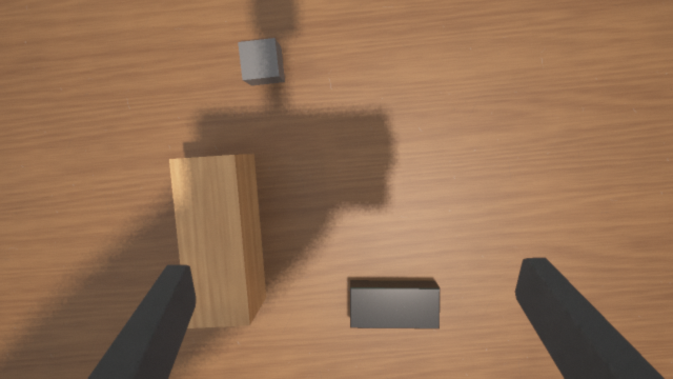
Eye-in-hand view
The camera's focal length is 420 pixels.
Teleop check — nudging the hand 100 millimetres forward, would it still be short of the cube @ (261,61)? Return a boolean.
true
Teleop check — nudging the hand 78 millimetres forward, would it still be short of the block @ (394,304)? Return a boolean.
true
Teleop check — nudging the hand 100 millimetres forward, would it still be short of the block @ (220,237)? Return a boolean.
true
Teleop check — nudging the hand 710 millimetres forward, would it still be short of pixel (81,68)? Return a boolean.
false
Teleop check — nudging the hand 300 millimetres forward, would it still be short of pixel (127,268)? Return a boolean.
false
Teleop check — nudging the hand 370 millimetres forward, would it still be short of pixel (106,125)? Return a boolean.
false
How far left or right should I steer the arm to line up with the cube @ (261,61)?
left 59 millimetres
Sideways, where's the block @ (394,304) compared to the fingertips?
right 50 millimetres
